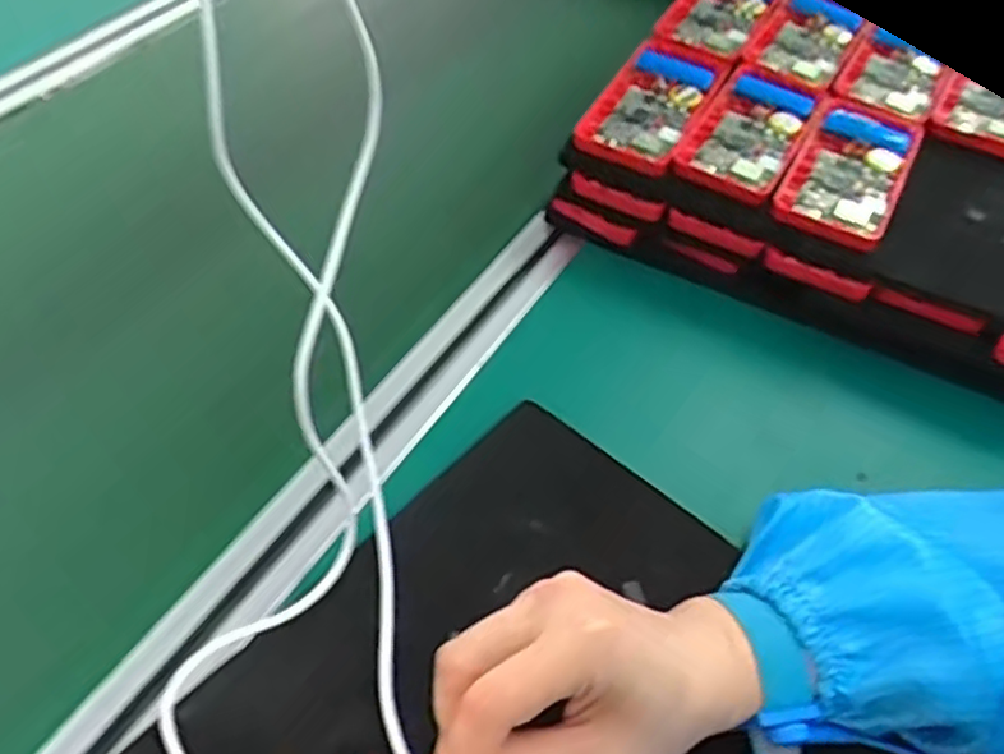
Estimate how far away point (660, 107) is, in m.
0.515
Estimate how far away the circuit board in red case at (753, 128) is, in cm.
50.7
